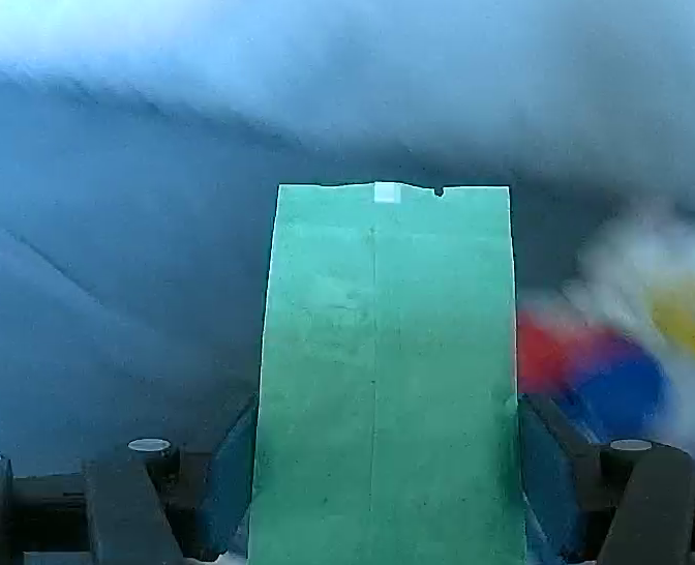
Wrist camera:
Looking at this photo, is point [210, 77] or point [284, 418] farther from where the picture was taken?
=> Point [210, 77].
Point to the flat green packet.
=> [391, 345]
Tell me the distance from the camera to point [440, 418]. No need to be exact. Say it as you would aloud.
=> One hundred thirty-five millimetres.
